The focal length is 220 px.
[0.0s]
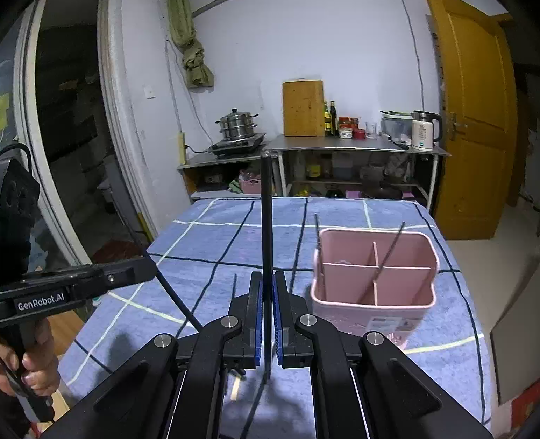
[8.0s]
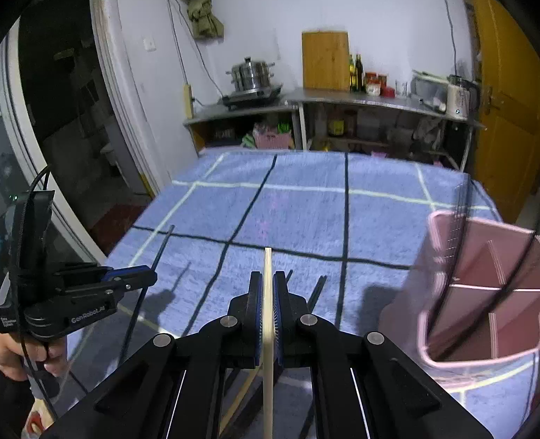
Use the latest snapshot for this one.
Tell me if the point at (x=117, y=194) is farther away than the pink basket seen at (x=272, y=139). yes
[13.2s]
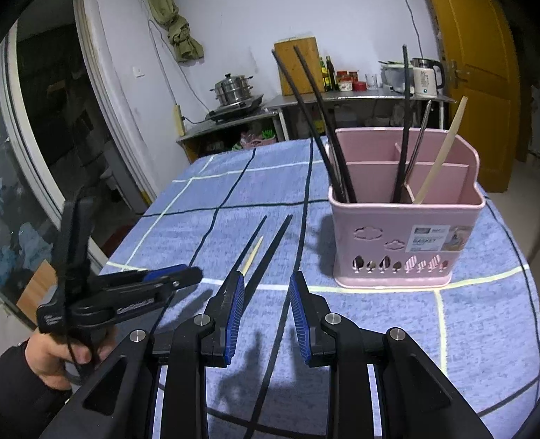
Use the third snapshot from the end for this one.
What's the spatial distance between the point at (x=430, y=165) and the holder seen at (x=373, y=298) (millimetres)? 1482mm
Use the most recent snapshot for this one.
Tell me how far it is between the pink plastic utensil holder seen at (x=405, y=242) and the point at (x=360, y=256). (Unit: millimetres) 46mm
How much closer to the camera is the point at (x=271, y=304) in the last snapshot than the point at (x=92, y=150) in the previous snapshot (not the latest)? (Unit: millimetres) 2128mm
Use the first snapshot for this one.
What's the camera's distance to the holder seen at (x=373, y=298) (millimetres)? 210mm
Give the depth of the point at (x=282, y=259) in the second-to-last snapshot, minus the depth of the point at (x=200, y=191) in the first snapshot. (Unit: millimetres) -1310mm
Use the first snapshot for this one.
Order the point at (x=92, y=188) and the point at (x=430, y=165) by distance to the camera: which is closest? the point at (x=430, y=165)
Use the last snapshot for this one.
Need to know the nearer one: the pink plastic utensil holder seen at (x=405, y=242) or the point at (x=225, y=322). the point at (x=225, y=322)
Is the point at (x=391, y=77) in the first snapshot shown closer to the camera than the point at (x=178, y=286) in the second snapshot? no
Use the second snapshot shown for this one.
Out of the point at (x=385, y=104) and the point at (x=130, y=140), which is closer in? the point at (x=385, y=104)
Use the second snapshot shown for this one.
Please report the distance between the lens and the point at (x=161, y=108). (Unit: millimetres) 1020mm
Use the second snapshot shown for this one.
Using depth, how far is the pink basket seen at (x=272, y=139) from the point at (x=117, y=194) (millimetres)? 2086mm
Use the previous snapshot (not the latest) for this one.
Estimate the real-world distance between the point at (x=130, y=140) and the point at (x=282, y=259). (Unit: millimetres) 1258mm
